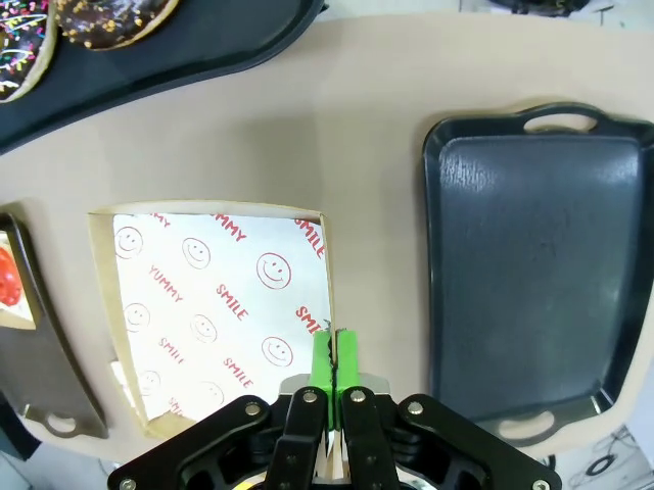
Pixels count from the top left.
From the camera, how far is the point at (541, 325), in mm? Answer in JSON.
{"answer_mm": 367}
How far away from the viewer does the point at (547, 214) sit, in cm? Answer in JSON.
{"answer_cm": 32.5}
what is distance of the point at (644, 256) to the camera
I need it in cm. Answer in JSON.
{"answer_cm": 31.9}
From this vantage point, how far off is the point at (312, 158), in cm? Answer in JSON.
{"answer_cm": 32.9}
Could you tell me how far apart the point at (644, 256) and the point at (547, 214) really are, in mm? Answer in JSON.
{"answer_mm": 155}
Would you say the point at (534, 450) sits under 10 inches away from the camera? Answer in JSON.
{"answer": false}
